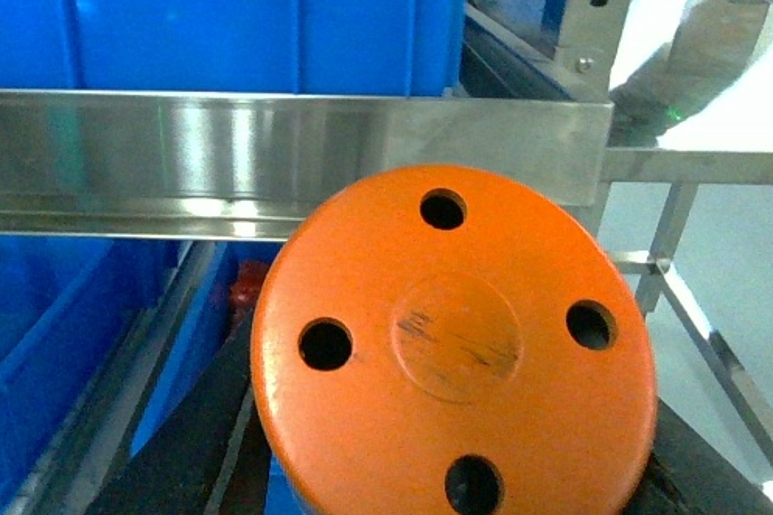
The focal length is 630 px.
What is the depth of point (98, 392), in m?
0.919
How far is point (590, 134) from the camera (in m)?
0.365
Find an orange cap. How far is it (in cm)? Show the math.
Pixel: (454, 377)
Edge pixels: (252, 353), (650, 353)
Span in the image = 650 - 252 = 398 px
True span: about 4.4 cm
Depth = focal length * true span / span in the image = 630 * 4.4 / 398 = 7.0 cm
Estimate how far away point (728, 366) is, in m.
1.144
